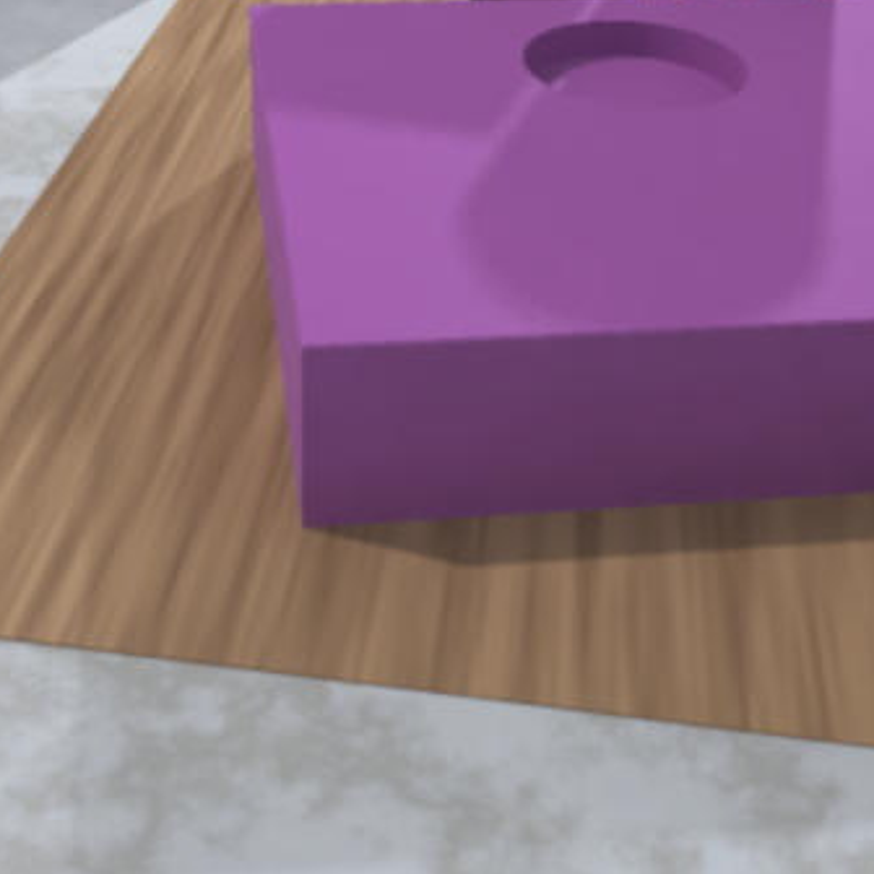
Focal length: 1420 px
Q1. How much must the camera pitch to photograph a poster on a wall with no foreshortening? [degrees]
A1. 37

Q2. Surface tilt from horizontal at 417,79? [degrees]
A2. 0

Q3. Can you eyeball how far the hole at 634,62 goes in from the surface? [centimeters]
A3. 0.9

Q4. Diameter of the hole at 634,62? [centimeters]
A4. 5.3

